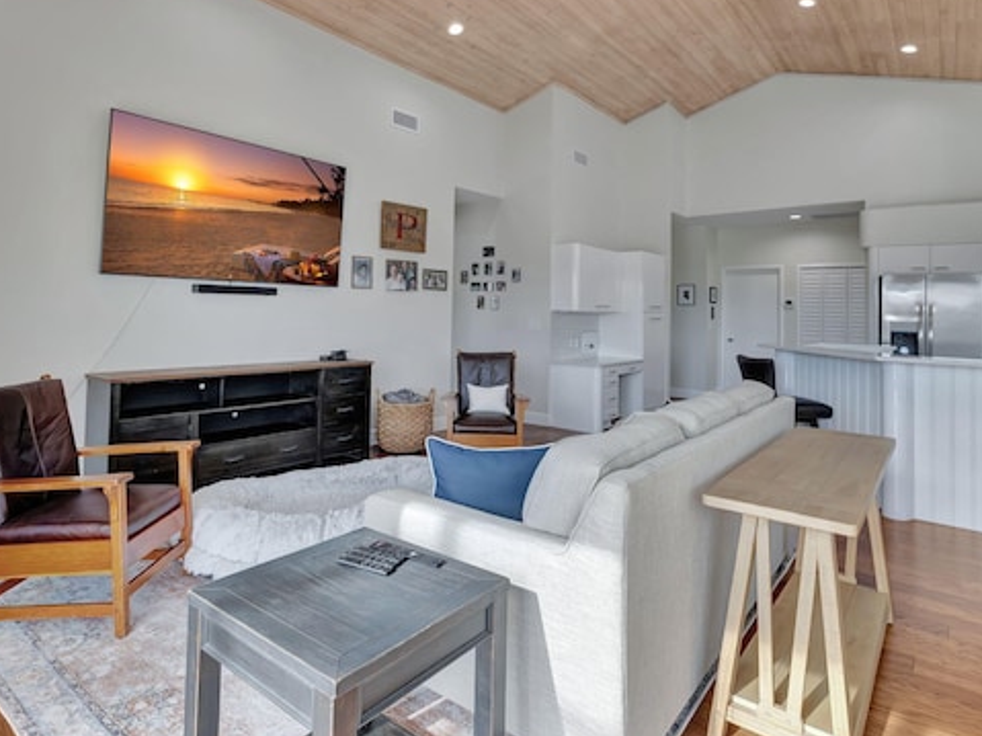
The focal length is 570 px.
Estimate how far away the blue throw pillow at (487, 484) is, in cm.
177.4
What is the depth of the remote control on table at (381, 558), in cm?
146.2
